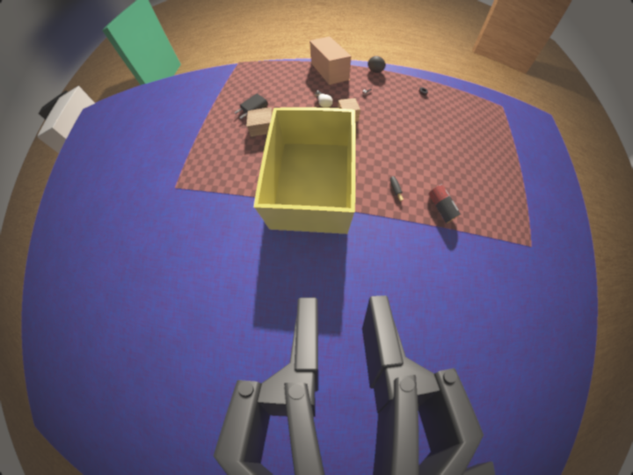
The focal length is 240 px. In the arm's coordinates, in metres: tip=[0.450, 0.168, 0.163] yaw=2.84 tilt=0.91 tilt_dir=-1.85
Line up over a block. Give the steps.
Block: at (259, 121)
Where the gripper would land if lowered vertically: (330, 306)
Error right in the image ≈ -0.101 m
Error up in the image ≈ 0.268 m
Image right, in the arm's axes = (cos(yaw), sin(yaw)) = (cos(2.84), sin(2.84)) = (-0.955, 0.297)
Image up, in the arm's axes = (-sin(yaw), cos(yaw)) = (-0.297, -0.955)
Move = error right * image right + error up * image up = -0.101 * (-0.955, 0.297) + 0.268 * (-0.297, -0.955) = (0.017, -0.286) m
New position = tip + move = (0.450, 0.168) + (0.017, -0.286) = (0.467, -0.118) m
Length of the move = sqrt(0.017^2 + (-0.286)^2) = 0.287 m
Lined up before moving (within 0.02 m)? 0.287 >= 0.02, so no
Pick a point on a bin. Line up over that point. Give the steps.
Bin: at (309, 171)
Where the gripper would land if lowered vertically: (330, 306)
Error right in the image ≈ -0.026 m
Error up in the image ≈ 0.187 m
Image right, in the arm's axes = (cos(yaw), sin(yaw)) = (cos(2.84), sin(2.84)) = (-0.955, 0.297)
Image up, in the arm's axes = (-sin(yaw), cos(yaw)) = (-0.297, -0.955)
Move = error right * image right + error up * image up = -0.026 * (-0.955, 0.297) + 0.187 * (-0.297, -0.955) = (-0.031, -0.186) m
New position = tip + move = (0.450, 0.168) + (-0.031, -0.186) = (0.419, -0.018) m
Length of the move = sqrt((-0.031)^2 + (-0.186)^2) = 0.189 m
Lined up before moving (within 0.02 m)? 0.189 >= 0.02, so no
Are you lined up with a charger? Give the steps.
Charger: at (252, 105)
Where the gripper would land if lowered vertically: (330, 306)
Error right in the image ≈ -0.122 m
Error up in the image ≈ 0.320 m
Image right, in the arm's axes = (cos(yaw), sin(yaw)) = (cos(2.84), sin(2.84)) = (-0.955, 0.297)
Image up, in the arm's axes = (-sin(yaw), cos(yaw)) = (-0.297, -0.955)
Move = error right * image right + error up * image up = -0.122 * (-0.955, 0.297) + 0.320 * (-0.297, -0.955) = (0.021, -0.342) m
New position = tip + move = (0.450, 0.168) + (0.021, -0.342) = (0.471, -0.174) m
Length of the move = sqrt(0.021^2 + (-0.342)^2) = 0.343 m
Lined up (within 0.02 m)? 0.343 >= 0.02, so no
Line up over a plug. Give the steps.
Plug: at (396, 187)
Where the gripper would land if lowered vertically: (330, 306)
Error right in the image ≈ 0.095 m
Error up in the image ≈ 0.154 m
Image right, in the arm's axes = (cos(yaw), sin(yaw)) = (cos(2.84), sin(2.84)) = (-0.955, 0.297)
Image up, in the arm's axes = (-sin(yaw), cos(yaw)) = (-0.297, -0.955)
Move = error right * image right + error up * image up = 0.095 * (-0.955, 0.297) + 0.154 * (-0.297, -0.955) = (-0.136, -0.119) m
New position = tip + move = (0.450, 0.168) + (-0.136, -0.119) = (0.314, 0.049) m
Length of the move = sqrt((-0.136)^2 + (-0.119)^2) = 0.181 m
Lined up before moving (within 0.02 m)? 0.181 >= 0.02, so no
